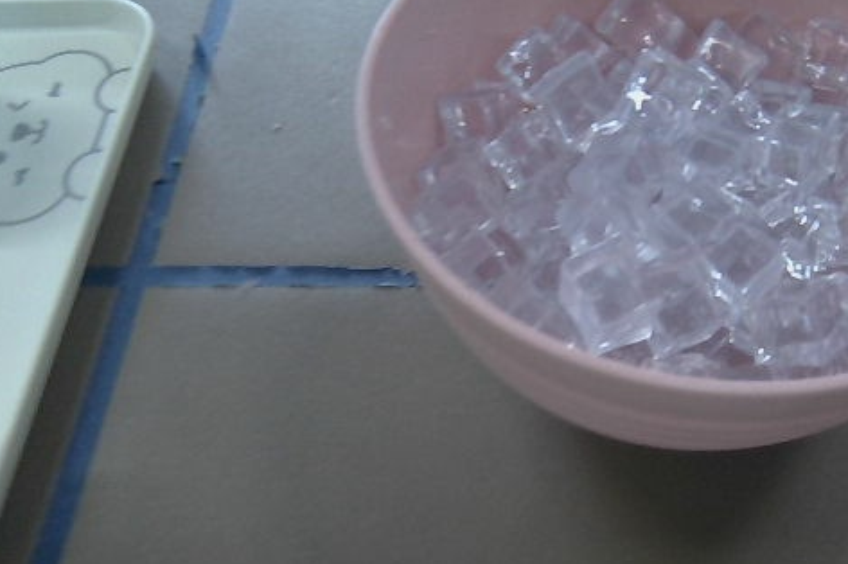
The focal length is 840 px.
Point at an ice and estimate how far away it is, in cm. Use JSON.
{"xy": [635, 20], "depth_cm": 30.2}
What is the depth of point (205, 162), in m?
0.351
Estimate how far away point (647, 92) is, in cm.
28.5
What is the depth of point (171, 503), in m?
0.276
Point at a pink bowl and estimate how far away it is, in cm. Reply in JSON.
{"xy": [444, 33], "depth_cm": 27.4}
